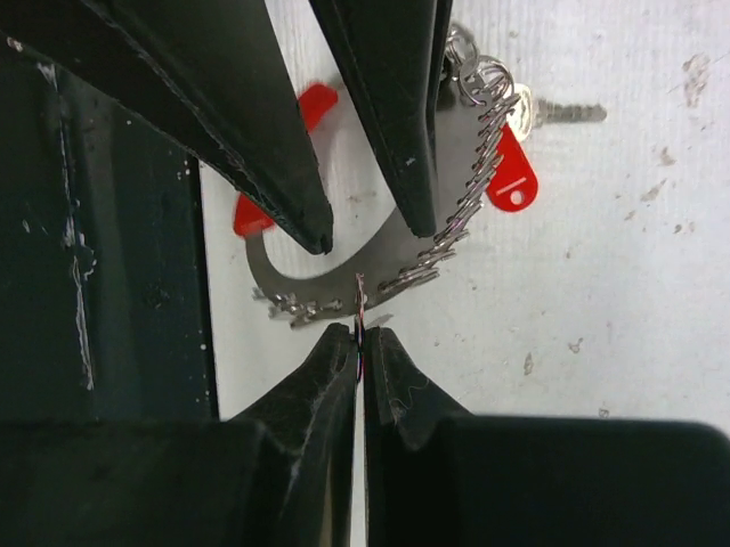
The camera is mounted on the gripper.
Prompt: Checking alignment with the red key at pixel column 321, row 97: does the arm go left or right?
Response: left

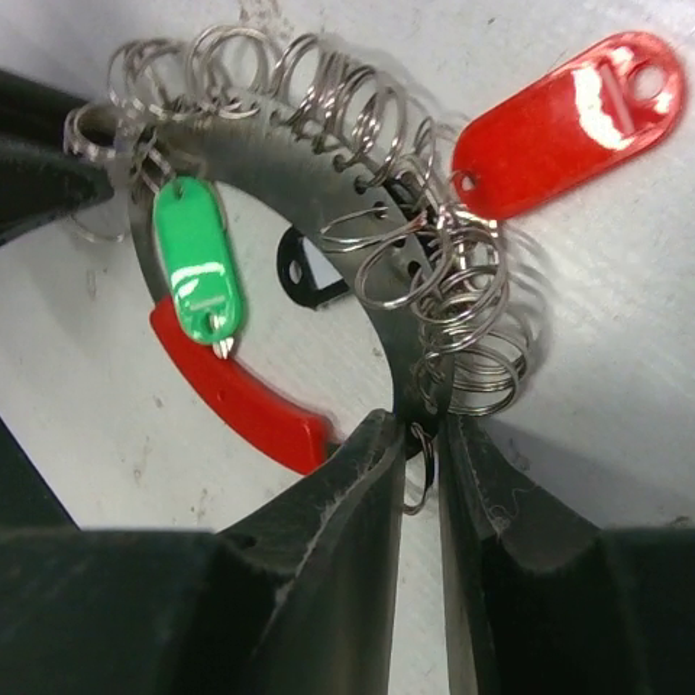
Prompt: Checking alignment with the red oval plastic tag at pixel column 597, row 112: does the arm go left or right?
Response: right

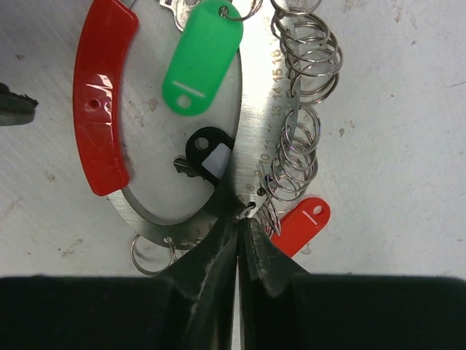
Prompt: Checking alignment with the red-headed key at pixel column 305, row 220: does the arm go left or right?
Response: right

